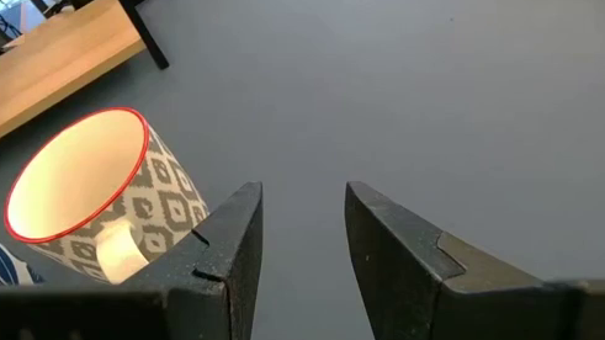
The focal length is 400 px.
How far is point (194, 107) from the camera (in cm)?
37.9
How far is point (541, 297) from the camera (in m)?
0.042
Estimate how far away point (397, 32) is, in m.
0.357
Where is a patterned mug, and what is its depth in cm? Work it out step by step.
Position in the image: (133, 211)
Edge pixels: (39, 249), (166, 149)
Span in pixels = sqrt((166 - 39)**2 + (249 - 149)**2) = 162 px
Actual span ~ 7.4 cm
Distance = focal length * actual span / span in pixels = 400 * 7.4 / 162 = 18.3 cm
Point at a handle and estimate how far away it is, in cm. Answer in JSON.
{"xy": [111, 246], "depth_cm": 17.8}
